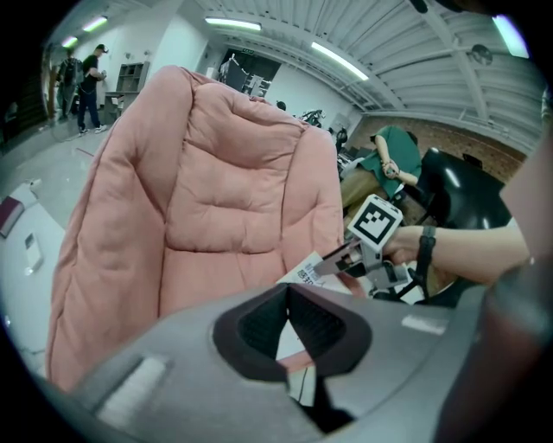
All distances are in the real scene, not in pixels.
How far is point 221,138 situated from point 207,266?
0.347 meters

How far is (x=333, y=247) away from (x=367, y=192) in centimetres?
81.6

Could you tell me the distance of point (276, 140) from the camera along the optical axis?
37.0cm

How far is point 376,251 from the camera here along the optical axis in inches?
6.99

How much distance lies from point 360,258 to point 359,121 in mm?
5019

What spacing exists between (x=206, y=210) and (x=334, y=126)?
15.029ft

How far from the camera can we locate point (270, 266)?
0.408m

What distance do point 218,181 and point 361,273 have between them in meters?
0.415

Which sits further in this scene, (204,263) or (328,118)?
(328,118)

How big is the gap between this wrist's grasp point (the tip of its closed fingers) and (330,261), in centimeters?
16.2

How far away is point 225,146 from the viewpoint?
1.051 ft

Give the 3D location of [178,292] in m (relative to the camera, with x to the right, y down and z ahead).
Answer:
(-0.220, 0.155, 0.216)

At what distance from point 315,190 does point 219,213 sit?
0.990 ft

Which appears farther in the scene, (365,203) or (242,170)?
(242,170)

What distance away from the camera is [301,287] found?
0.096 m

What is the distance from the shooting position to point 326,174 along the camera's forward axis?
0.404 m

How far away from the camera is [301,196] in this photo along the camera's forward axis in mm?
417

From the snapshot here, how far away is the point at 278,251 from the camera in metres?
0.446

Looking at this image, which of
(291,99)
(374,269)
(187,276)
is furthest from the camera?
(291,99)

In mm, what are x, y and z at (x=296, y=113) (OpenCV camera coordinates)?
(457, -3094, 3173)

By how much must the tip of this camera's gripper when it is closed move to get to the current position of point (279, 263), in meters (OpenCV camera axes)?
(-0.013, 0.093, 0.316)

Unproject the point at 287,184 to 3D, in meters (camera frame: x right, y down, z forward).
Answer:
(0.021, -0.121, 0.437)

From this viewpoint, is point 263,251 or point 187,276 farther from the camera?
point 263,251

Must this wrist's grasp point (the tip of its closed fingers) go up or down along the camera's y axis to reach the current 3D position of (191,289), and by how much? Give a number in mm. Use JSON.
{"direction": "down", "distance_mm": 103}

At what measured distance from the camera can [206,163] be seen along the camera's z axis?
1.025 ft

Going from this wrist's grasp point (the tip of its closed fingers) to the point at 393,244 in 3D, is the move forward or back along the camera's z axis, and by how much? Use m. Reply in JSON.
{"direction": "forward", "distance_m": 0.062}

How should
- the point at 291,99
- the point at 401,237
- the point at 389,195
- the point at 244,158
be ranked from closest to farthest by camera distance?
the point at 401,237
the point at 244,158
the point at 389,195
the point at 291,99
